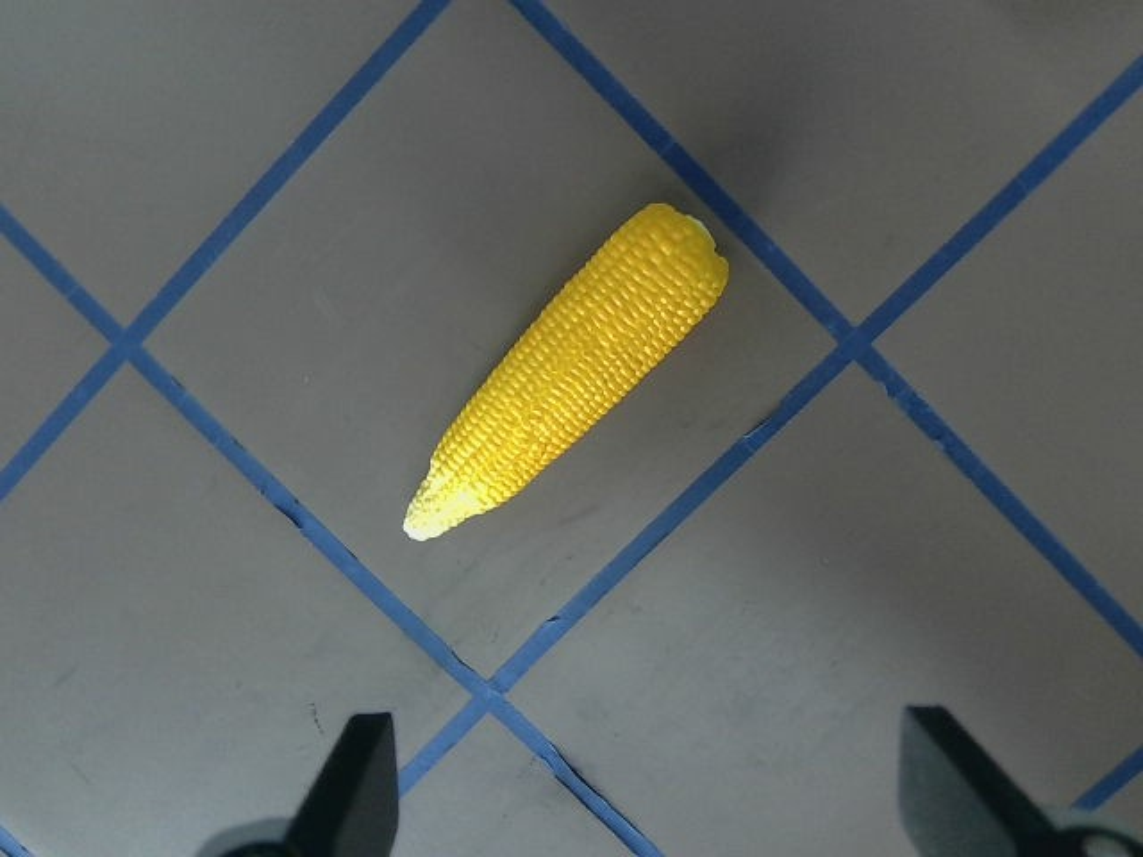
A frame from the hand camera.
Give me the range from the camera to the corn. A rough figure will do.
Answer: Maybe 0.33 metres.
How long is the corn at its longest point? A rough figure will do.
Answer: I make the corn about 0.18 metres.
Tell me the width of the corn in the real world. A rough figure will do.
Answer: Approximately 0.05 metres.
